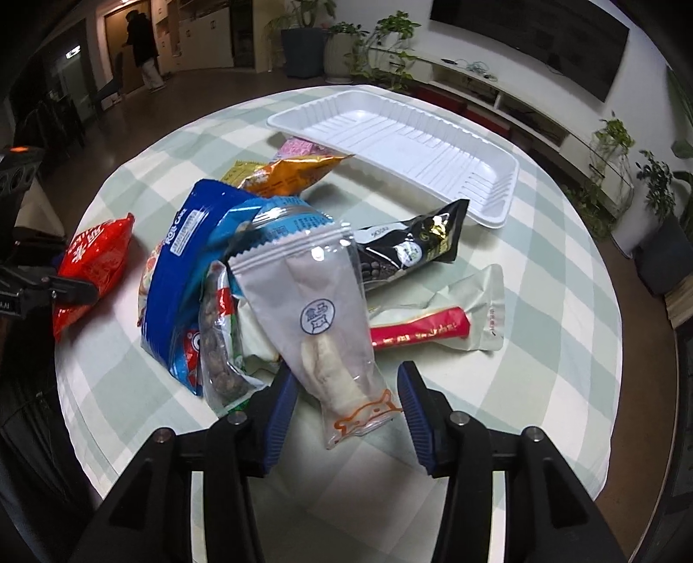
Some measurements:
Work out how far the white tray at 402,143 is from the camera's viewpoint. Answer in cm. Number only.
28.6
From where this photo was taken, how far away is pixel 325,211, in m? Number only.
0.206
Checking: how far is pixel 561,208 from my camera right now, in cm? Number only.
27.0
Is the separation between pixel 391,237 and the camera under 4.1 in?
Nope.
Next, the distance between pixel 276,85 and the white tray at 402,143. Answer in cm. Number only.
227.8
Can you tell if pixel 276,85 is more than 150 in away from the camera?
Nope.
